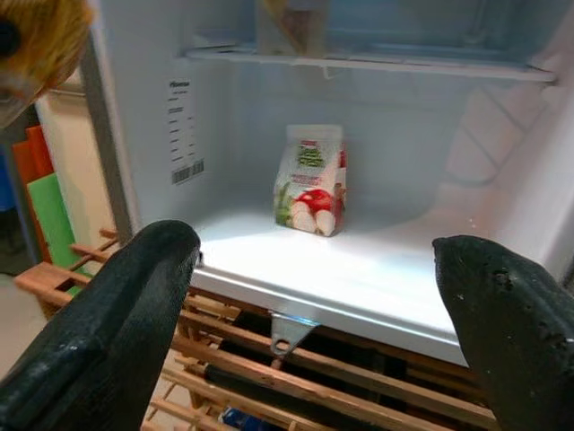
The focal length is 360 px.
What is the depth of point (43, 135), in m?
1.004
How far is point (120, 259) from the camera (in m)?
0.073
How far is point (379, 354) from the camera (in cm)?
32.4
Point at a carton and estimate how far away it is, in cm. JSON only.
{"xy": [312, 180], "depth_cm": 39.5}
